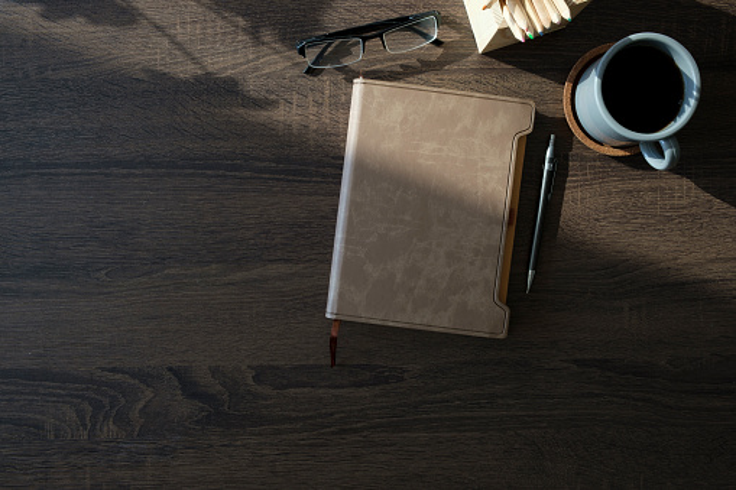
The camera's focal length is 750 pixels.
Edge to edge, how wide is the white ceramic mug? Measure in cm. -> 9.7 cm
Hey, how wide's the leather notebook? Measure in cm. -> 15.3 cm
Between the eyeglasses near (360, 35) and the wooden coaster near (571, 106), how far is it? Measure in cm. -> 20.2 cm
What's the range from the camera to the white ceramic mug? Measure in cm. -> 61.8 cm
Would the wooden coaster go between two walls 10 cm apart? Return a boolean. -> true
